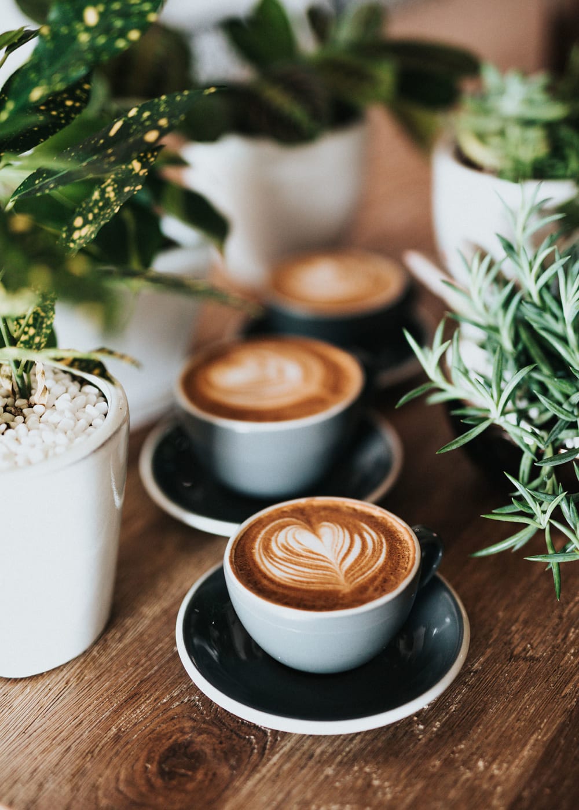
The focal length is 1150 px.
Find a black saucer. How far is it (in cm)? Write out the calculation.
Pixel: (310, 692)
Endpoints: (183, 662), (458, 667)
Apparent size = √((458 − 183)² + (667 − 662)²) = 275 px
True size ≈ 13.3 cm
Depth = focal length × true size ÷ apparent size = 1150 × 13.3 ÷ 275 = 55.6 cm
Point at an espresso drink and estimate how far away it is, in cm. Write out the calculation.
Pixel: (323, 554)
Endpoints: (230, 557), (414, 551)
Apparent size = √((414 − 230)² + (557 − 551)²) = 184 px
True size ≈ 9.0 cm
Depth = focal length × true size ÷ apparent size = 1150 × 9.0 ÷ 184 = 56.2 cm
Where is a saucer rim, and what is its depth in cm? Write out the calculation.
Pixel: (309, 723)
Endpoints: (190, 677), (447, 687)
Apparent size = √((447 − 190)² + (687 − 677)²) = 257 px
True size ≈ 11.8 cm
Depth = focal length × true size ÷ apparent size = 1150 × 11.8 ÷ 257 = 52.8 cm
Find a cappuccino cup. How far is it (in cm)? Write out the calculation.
Pixel: (327, 579)
Endpoints: (230, 593), (439, 563)
Apparent size = √((439 − 230)² + (593 − 563)²) = 211 px
True size ≈ 10.1 cm
Depth = focal length × true size ÷ apparent size = 1150 × 10.1 ÷ 211 = 55.0 cm
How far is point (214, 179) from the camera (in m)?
0.886
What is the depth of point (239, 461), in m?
0.673
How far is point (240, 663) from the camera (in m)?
0.565
